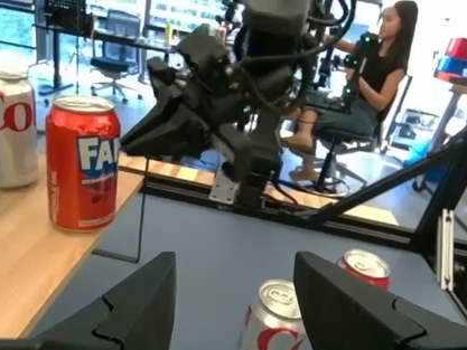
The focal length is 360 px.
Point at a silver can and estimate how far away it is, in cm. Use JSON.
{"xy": [273, 333], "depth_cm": 34.6}
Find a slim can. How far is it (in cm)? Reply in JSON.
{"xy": [2, 91], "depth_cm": 35.6}
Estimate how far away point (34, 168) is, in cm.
42.5
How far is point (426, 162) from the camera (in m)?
0.656
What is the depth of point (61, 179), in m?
0.339
